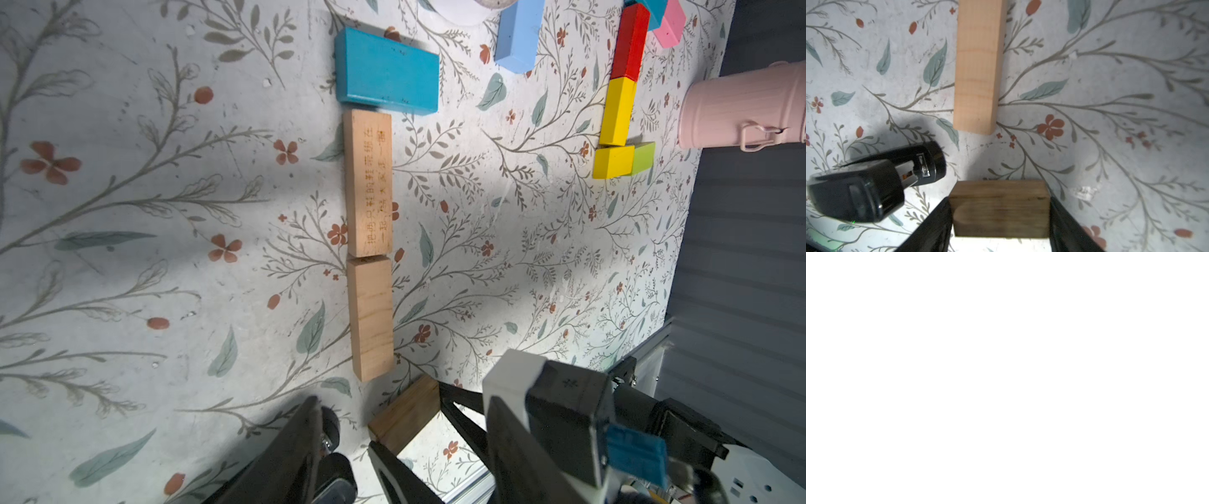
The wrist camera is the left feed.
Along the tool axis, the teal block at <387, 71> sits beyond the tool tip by 4.3 inches.
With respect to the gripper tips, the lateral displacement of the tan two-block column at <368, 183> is 0.7 inches left.
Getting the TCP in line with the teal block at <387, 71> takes 0.3 inches left and 3.9 inches up.
